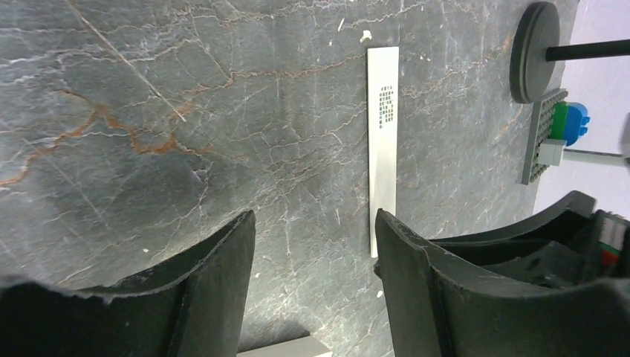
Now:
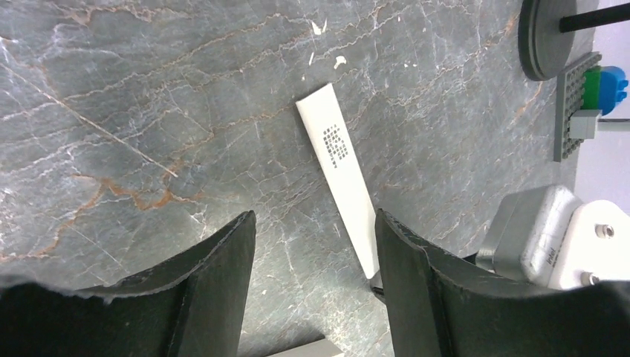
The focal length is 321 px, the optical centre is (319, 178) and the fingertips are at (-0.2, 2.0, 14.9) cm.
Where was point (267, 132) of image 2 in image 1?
[288, 93]
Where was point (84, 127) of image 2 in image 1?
[85, 33]
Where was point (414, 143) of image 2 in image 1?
[417, 139]
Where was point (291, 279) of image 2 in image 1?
[287, 264]
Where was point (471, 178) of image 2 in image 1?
[458, 186]
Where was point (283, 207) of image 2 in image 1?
[290, 181]
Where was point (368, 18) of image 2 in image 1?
out of view
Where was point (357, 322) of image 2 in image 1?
[342, 321]
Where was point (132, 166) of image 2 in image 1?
[135, 97]
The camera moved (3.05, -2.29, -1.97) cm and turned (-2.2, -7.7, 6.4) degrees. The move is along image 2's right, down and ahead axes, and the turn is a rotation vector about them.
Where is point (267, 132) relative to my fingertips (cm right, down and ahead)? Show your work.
Match in image 1: (288, 93)
Lens distortion: small
Without the rotation = (288, 93) rotated by (2.2, 7.7, -6.4) degrees = (321, 82)
Disparity in x = 321 - 267 = 54 px
Pixels from centre = 321 - 319 = 2 px
Depth = (focal length · move right - pixels from centre · move ahead) / disparity = (321 · 3.05 - 2 · (-1.97)) / 54 = (979.05 - (-3.94)) / 54 = 982.99 / 54 = 18.2 cm
Right of the camera = (x - centre x) · depth / focal length = (267 - 319) · 18.2 / 321 = -2.9 cm
Down from the camera = (y - centre y) · depth / focal length = (132 - 178) · 18.2 / 321 = -2.6 cm
Offset = (right, down, depth) - fingertips = (-2.9, -2.6, 18.2) - (-0.2, 2.0, 14.9) = (-2.7, -4.6, 3.3) cm
Is that point where the fingertips would close? no
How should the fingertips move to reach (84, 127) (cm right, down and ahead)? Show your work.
Match in image 1: (85, 33)
Lens distortion: small
Without the rotation = (85, 33) rotated by (2.2, 7.7, -6.4) degrees = (129, 54)
Disparity in y = 54 - 127 = -73 px
Pixels from centre = 54 - 178 = -124 px
Depth = (focal length · move down - pixels from centre · move ahead) / disparity = (321 · (-2.29) - (-124) · (-1.97)) / (-73) = (-735.09 - 244.28) / (-73) = -979.37 / (-73) = 13.4 cm
Right of the camera ≈ -10.0 cm
Down from the camera ≈ -2.2 cm
Offset = (right, down, depth) - fingertips = (-10.0, -2.2, 13.4) - (-0.2, 2.0, 14.9) = (-9.8, -4.2, -1.5) cm
Is that point where the fingertips would close? no
